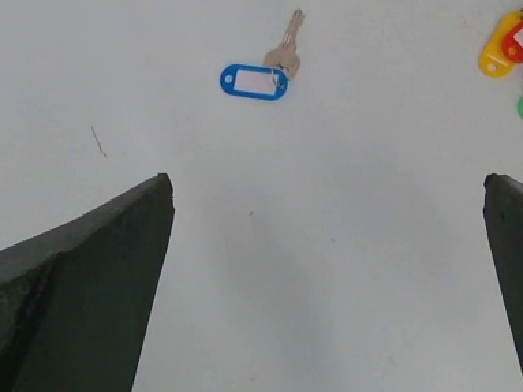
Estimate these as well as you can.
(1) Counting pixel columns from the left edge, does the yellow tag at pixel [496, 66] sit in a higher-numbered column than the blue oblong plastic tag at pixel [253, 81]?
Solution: yes
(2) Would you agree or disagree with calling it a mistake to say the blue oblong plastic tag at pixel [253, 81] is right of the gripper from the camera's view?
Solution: agree
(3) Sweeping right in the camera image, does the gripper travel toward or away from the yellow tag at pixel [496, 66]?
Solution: toward
